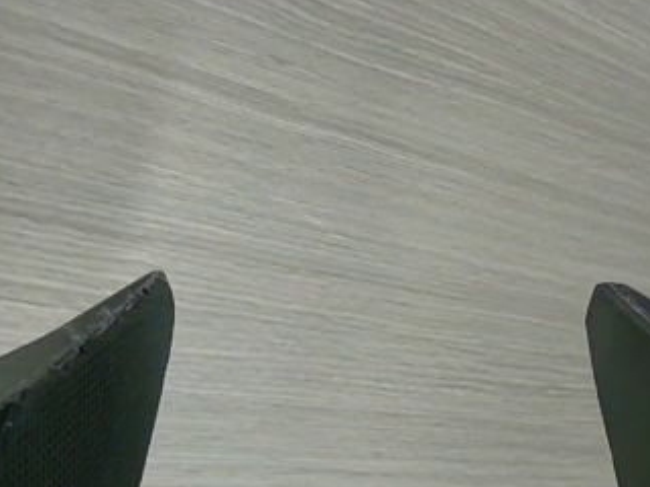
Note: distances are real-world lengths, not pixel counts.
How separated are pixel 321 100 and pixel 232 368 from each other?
12.1 centimetres

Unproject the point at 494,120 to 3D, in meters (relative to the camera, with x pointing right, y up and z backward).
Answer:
(0.086, 0.062, -0.397)

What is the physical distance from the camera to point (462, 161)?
0.390 m

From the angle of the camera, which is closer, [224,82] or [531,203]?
[224,82]

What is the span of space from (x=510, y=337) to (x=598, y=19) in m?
0.182

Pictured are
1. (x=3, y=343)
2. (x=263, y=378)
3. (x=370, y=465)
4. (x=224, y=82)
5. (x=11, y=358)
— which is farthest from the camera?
(x=370, y=465)

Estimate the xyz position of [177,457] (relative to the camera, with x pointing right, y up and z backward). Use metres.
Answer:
(-0.059, -0.087, -0.338)

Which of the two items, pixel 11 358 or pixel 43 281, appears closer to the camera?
pixel 11 358

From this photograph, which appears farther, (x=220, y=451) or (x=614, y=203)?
(x=614, y=203)

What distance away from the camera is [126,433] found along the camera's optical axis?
0.124 metres

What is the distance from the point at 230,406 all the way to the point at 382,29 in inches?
7.06

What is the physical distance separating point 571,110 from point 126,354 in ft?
1.156

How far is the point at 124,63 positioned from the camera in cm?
30.8

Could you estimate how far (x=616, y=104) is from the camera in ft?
1.436

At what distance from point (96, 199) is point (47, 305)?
0.139 ft

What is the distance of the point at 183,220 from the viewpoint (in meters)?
0.327

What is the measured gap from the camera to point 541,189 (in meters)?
0.418

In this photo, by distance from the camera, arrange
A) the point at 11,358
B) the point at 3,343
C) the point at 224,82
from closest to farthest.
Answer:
the point at 11,358, the point at 3,343, the point at 224,82

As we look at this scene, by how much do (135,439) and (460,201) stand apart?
0.934 feet

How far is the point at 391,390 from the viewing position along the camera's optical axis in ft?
1.265

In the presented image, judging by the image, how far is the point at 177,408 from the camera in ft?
1.101

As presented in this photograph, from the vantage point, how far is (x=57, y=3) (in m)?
0.294

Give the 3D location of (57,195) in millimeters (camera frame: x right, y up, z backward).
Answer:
(-97, 18, -303)
